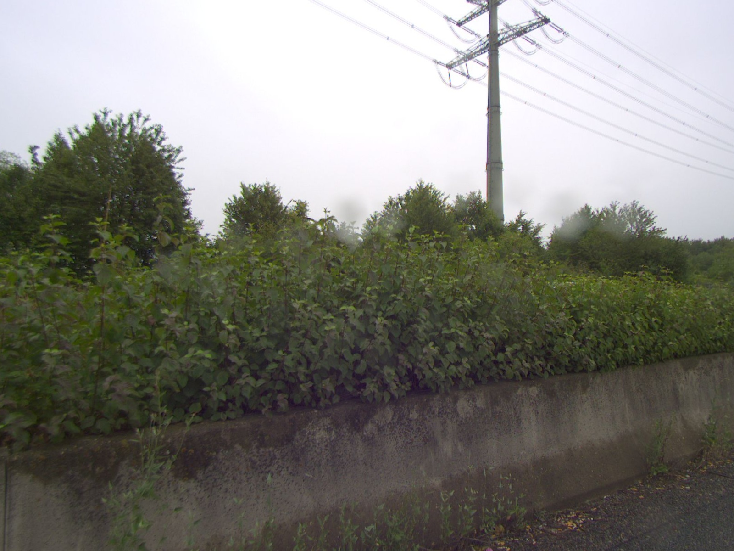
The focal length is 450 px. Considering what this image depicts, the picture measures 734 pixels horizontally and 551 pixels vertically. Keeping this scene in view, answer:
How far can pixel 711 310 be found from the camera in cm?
483

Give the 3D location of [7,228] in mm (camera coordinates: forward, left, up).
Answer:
(22978, 18319, 2277)

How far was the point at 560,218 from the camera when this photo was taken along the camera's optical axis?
4863cm

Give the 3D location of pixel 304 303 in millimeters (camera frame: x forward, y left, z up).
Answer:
(2736, 376, -162)

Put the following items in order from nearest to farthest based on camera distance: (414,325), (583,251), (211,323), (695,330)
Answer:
(211,323)
(414,325)
(695,330)
(583,251)

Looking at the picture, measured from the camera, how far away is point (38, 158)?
3054 centimetres

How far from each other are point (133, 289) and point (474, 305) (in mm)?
2182

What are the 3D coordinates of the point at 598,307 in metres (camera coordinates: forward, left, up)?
(3.52, -1.80, -0.24)

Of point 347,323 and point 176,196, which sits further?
point 176,196

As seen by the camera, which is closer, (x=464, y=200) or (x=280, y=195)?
(x=280, y=195)

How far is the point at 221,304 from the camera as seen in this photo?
7.97 ft

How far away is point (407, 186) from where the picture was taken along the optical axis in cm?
4018

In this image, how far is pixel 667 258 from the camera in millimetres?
43738

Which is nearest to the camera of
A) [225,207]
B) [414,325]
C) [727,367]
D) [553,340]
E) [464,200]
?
[414,325]

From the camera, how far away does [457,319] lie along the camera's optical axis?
3276 mm

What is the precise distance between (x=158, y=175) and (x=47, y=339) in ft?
81.7

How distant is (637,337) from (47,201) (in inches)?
1165

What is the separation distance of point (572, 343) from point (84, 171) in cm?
2875

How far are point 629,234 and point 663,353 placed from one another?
42.3 meters

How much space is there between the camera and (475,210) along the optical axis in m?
43.6

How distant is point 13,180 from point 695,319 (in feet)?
101

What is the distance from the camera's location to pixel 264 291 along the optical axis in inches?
104
